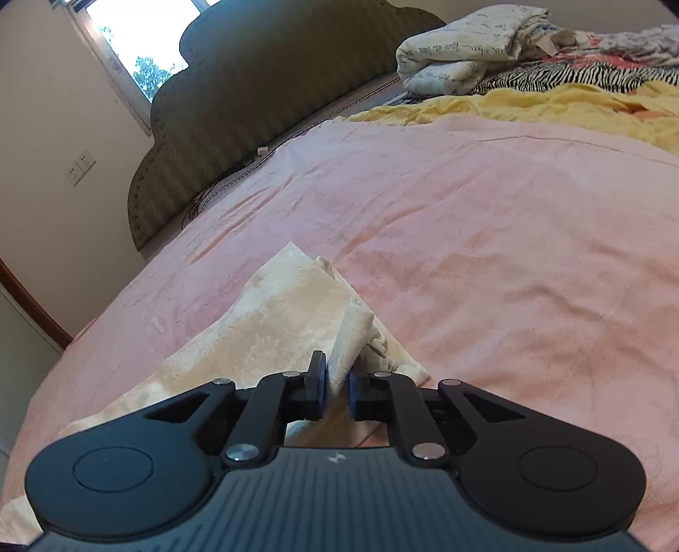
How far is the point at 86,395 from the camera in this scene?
1.222 feet

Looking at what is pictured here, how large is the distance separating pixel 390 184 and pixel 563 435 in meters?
0.273

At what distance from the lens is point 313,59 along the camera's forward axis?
1.251 m

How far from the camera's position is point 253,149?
4.420ft

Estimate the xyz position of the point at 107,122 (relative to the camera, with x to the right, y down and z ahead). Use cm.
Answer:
(-108.1, -76.1, 105.3)

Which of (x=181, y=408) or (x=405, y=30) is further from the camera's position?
(x=405, y=30)

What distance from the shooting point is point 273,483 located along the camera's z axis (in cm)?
4.9

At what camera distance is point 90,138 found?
1044mm

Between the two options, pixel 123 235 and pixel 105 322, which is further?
pixel 123 235

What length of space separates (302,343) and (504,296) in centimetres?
10.7

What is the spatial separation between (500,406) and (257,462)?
6.0cm

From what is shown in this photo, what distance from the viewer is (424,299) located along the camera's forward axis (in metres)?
0.173

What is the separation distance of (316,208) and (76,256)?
61.69 inches

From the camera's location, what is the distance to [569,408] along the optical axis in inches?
3.55

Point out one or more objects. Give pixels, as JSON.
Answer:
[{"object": "towel", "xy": [279, 322]}]

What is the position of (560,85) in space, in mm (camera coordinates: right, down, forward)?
(330, -294, 310)

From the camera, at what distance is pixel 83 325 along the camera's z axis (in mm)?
1349

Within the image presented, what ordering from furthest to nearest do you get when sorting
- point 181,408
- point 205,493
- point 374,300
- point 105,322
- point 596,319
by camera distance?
point 105,322, point 374,300, point 596,319, point 181,408, point 205,493
